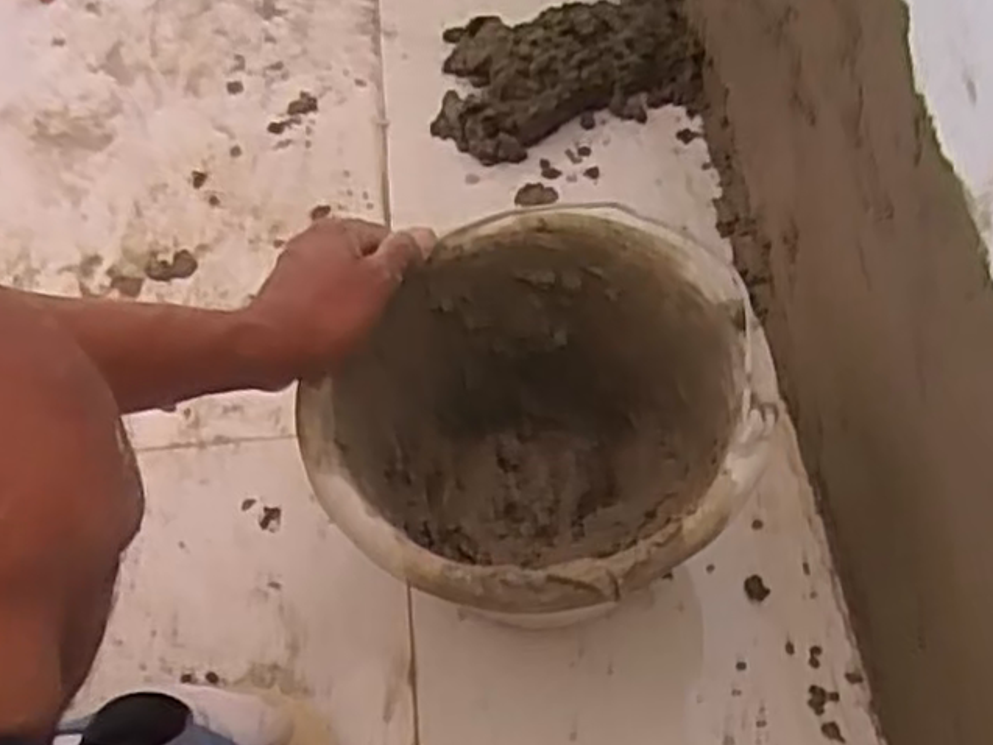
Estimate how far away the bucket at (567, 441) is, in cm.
62.0
